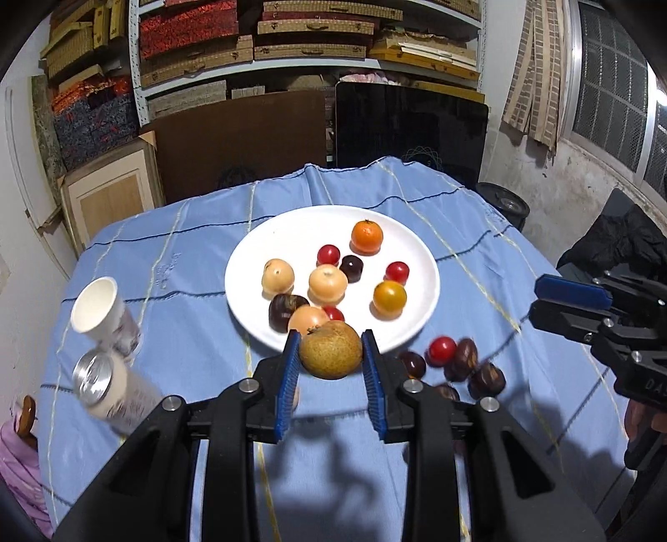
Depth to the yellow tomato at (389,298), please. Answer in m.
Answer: about 0.26 m
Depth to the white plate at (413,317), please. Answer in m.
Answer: about 0.27 m
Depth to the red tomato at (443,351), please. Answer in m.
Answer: about 0.23 m
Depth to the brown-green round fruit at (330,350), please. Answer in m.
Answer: about 0.10 m
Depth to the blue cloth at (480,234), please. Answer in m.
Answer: about 0.39 m
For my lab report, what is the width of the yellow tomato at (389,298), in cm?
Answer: about 4 cm
